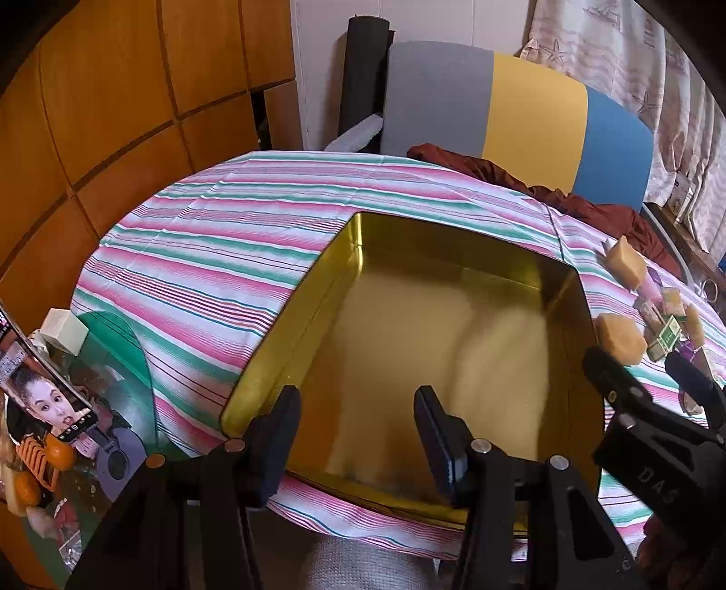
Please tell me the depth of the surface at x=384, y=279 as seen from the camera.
30.9 cm
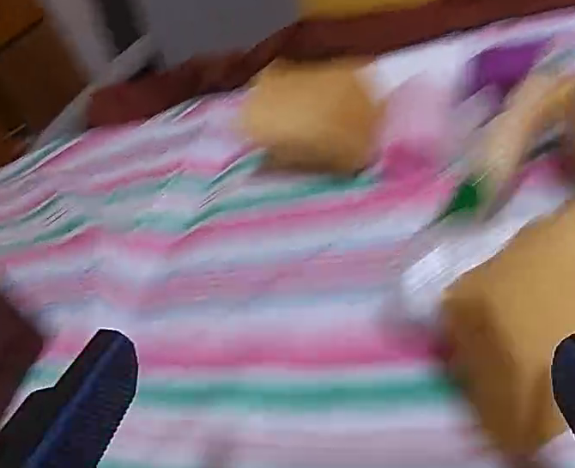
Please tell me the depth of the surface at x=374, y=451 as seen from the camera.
17.5 cm
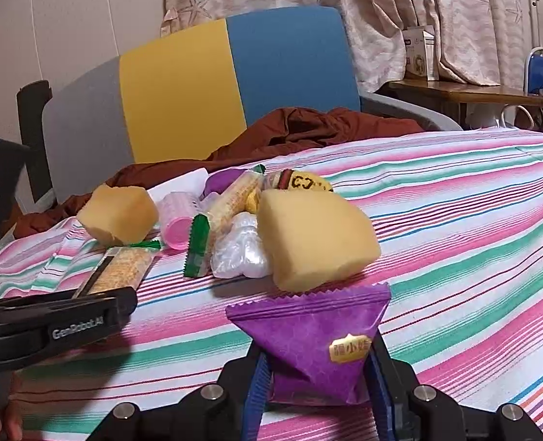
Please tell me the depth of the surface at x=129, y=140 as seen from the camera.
87.1 cm
